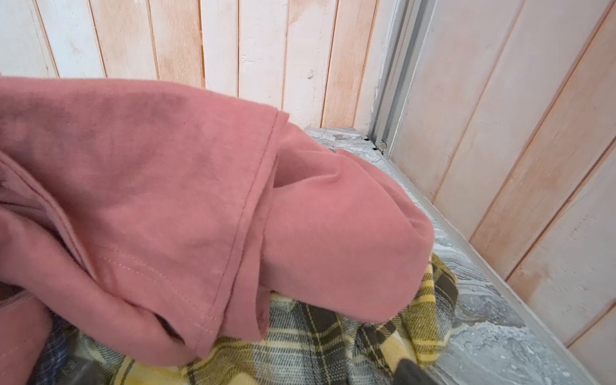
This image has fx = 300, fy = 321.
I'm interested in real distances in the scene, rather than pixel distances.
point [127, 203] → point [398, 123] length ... 16.9 inches
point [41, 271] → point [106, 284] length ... 1.0 inches
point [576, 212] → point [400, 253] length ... 8.2 inches
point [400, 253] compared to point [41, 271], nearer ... point [41, 271]
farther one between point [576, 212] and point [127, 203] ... point [576, 212]
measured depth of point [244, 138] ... 4.6 inches
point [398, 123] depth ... 19.0 inches
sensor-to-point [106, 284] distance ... 4.8 inches
